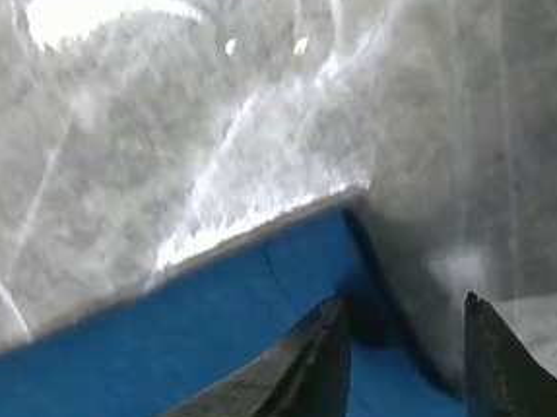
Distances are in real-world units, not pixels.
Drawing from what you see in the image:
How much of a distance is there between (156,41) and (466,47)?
0.06m

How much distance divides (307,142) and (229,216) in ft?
0.08

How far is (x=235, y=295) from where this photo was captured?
6.76 inches

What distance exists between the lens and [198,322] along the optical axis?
0.588 ft

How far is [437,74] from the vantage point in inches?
5.23

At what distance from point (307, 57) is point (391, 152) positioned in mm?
23

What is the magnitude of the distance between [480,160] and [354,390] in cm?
6.6

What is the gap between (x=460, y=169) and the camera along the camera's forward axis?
140 millimetres

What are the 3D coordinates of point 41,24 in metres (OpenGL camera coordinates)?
(-0.043, 0.034, -0.154)

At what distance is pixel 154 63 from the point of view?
150mm

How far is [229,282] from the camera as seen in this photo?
0.17 m

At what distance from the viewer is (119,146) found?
6.39 inches

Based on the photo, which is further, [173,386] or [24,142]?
[173,386]

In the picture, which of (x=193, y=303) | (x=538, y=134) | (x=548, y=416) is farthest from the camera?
(x=193, y=303)

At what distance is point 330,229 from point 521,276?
0.04 metres

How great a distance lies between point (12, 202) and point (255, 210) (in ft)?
0.18

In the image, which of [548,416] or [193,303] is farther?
[193,303]

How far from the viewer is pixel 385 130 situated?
141 millimetres

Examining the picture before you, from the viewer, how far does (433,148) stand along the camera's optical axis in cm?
14.0

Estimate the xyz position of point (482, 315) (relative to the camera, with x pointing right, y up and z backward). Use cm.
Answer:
(3.6, -1.9, -13.0)

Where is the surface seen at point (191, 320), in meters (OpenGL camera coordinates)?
(-0.019, -0.026, -0.180)

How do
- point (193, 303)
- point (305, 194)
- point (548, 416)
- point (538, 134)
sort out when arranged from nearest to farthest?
point (548, 416) → point (538, 134) → point (305, 194) → point (193, 303)

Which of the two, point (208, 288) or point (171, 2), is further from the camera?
point (208, 288)
